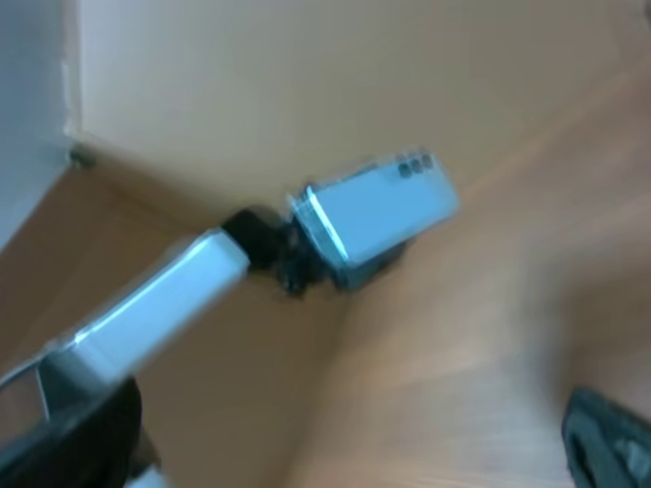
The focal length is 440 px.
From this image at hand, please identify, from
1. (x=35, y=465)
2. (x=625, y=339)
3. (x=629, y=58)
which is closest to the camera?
(x=35, y=465)

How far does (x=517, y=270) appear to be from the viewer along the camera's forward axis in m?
0.530

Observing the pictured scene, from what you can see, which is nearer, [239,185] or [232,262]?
[232,262]

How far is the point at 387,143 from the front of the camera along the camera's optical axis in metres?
0.826

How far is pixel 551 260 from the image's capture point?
0.483 meters

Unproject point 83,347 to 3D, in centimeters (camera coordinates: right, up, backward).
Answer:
(-21.2, -9.1, -39.8)

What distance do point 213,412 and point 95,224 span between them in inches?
20.88

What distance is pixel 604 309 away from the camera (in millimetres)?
393

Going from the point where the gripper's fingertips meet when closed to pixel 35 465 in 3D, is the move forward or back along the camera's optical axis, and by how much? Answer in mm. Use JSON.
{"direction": "back", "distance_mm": 28}

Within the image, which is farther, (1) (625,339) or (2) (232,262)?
(2) (232,262)

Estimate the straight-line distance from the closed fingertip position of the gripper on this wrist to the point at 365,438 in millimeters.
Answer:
632

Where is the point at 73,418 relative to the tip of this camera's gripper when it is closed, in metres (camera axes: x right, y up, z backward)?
(-0.049, 0.005, 0.017)

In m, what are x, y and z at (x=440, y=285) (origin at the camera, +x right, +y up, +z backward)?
(0.179, -0.064, -0.677)

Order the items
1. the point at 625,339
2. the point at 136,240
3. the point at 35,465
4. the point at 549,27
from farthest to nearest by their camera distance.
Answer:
the point at 136,240
the point at 549,27
the point at 625,339
the point at 35,465

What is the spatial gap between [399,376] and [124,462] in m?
0.615

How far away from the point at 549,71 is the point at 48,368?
2.307 feet

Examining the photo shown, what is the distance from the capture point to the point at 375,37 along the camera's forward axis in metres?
0.657

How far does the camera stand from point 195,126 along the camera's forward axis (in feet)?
3.081

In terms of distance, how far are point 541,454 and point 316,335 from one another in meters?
0.752

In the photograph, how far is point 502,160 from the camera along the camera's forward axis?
680mm

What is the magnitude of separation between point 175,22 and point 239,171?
0.359 m

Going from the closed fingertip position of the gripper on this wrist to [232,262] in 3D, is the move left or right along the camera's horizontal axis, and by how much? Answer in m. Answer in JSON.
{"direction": "left", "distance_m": 0.102}

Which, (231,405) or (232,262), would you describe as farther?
(231,405)

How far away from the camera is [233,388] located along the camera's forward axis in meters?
0.996

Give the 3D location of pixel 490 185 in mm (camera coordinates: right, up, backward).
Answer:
(261, 93, -680)

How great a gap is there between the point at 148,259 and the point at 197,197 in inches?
7.84

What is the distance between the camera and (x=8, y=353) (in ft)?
3.051
